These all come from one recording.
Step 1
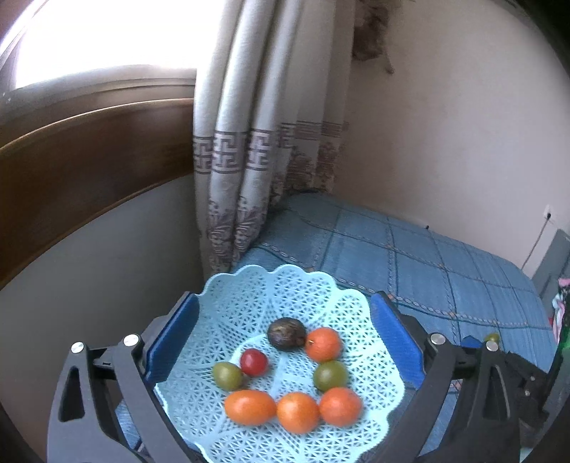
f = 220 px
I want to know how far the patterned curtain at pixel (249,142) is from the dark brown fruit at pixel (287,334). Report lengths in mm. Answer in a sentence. My estimate is 216 mm.
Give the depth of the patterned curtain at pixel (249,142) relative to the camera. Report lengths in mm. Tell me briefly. Roughly 241 mm.
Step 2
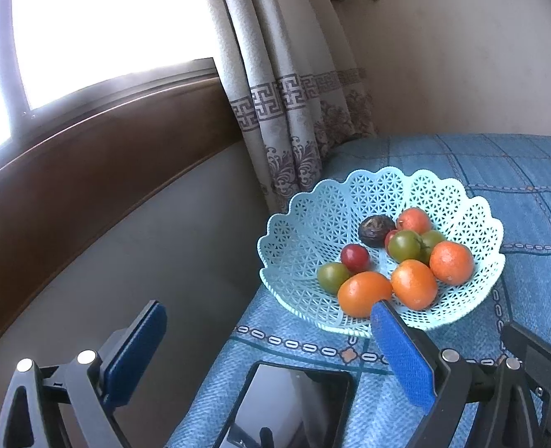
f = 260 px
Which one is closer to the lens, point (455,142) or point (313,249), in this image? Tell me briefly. Point (313,249), by the look of it.
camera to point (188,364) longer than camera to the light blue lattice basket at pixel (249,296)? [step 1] No
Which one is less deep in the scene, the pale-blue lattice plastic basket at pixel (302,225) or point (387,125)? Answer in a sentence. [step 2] It's the pale-blue lattice plastic basket at pixel (302,225).
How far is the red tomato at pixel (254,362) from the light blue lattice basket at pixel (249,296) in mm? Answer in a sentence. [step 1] It's about 79 mm.
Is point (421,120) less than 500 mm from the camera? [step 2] No
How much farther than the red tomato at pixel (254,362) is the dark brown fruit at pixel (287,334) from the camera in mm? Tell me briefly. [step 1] Looks like 29 mm.
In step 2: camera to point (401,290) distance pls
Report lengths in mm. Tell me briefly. About 172 mm from the camera.
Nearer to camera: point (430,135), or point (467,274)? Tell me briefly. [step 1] point (467,274)
